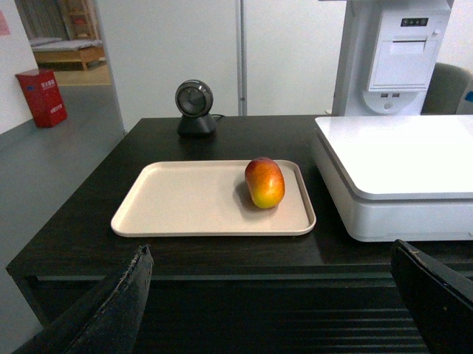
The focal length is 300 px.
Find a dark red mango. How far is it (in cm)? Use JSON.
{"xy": [265, 183], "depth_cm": 45.5}
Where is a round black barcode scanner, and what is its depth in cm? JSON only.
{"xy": [194, 107], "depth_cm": 72.7}
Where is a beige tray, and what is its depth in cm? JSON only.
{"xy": [192, 203], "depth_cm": 49.6}
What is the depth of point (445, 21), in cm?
54.5
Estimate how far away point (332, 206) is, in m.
0.480
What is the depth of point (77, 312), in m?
0.072
